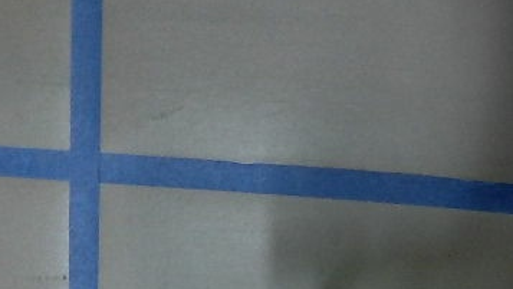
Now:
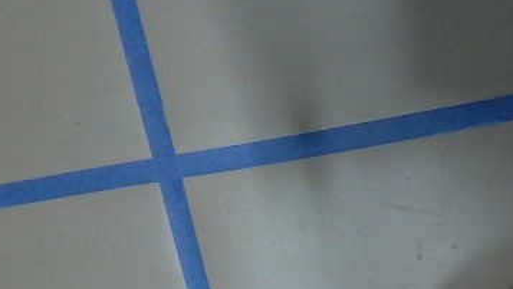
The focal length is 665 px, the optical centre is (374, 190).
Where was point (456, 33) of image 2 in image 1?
out of view
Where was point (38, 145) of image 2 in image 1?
out of view
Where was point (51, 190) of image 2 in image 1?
out of view
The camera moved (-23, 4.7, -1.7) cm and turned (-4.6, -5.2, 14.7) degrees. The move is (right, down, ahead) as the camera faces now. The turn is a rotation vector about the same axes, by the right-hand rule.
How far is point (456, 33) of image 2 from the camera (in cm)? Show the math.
Match in image 1: out of view, so can't triangulate
Estimated depth ≈ 24.6 cm
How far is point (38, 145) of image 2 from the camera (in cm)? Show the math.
Match in image 1: out of view, so can't triangulate
Estimated depth ≈ 26.5 cm
